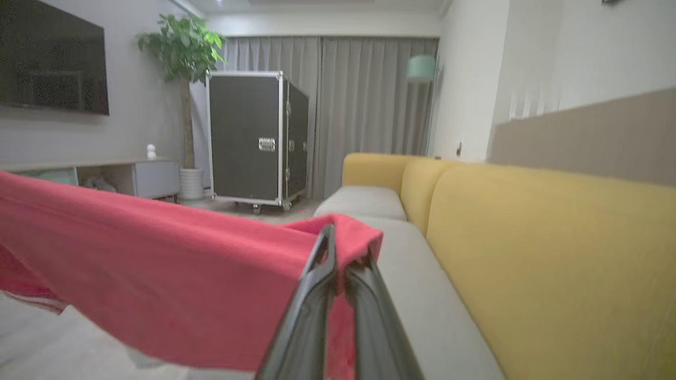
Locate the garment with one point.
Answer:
[175,279]

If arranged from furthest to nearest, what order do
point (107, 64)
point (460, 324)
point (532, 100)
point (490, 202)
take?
point (107, 64), point (532, 100), point (490, 202), point (460, 324)

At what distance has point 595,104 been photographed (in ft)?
2.38

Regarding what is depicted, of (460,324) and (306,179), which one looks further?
(306,179)

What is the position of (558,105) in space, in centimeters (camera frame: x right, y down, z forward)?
(109.3, -52.3, 125.3)

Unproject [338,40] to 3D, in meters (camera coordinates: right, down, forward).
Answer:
(0.004, -2.067, 3.118)

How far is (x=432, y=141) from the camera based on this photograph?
2.92 metres

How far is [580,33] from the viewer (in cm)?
111.5

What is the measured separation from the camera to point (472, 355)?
1.525 ft

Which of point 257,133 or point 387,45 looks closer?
point 257,133

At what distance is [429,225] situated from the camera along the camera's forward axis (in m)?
1.30

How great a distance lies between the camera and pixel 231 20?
10.433 ft

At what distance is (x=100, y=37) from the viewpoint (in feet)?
6.39

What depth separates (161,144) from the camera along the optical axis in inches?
109.25

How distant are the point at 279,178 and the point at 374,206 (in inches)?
43.42

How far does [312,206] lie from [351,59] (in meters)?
1.84

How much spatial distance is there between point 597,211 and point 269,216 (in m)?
2.39

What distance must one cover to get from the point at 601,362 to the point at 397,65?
3410 mm
